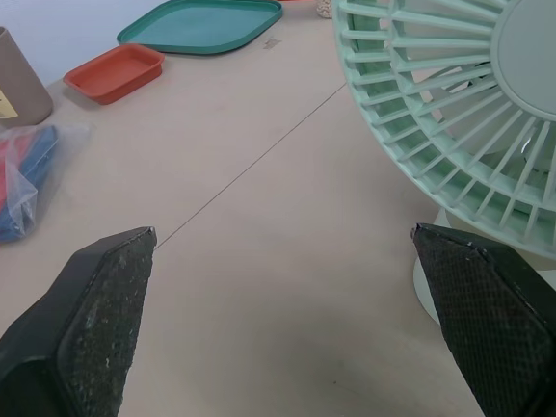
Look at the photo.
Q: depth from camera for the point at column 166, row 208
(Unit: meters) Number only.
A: 0.310
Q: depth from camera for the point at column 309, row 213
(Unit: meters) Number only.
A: 0.280
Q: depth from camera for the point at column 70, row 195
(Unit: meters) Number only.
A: 0.346
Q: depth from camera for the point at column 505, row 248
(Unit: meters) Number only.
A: 0.074
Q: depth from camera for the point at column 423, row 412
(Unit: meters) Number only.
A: 0.178
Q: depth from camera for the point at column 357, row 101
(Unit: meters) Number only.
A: 0.137
